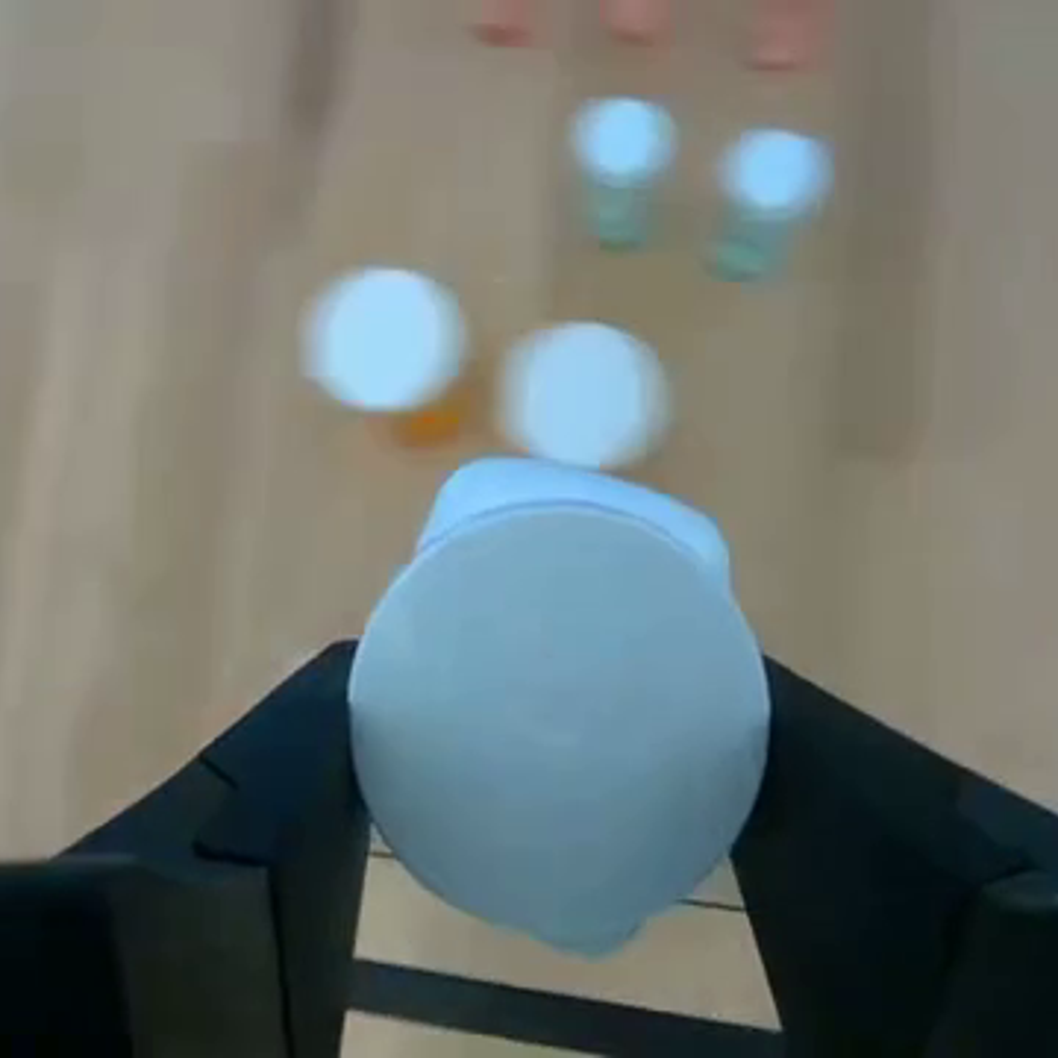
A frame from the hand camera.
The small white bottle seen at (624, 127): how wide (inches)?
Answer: The real-world width of the small white bottle seen at (624, 127) is close to 1 inch.
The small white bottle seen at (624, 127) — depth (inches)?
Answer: Relative to the camera, the small white bottle seen at (624, 127) sits at a depth of 12 inches.
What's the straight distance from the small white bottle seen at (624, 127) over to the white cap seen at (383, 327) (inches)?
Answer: The segment joining the small white bottle seen at (624, 127) and the white cap seen at (383, 327) has a length of 4 inches.
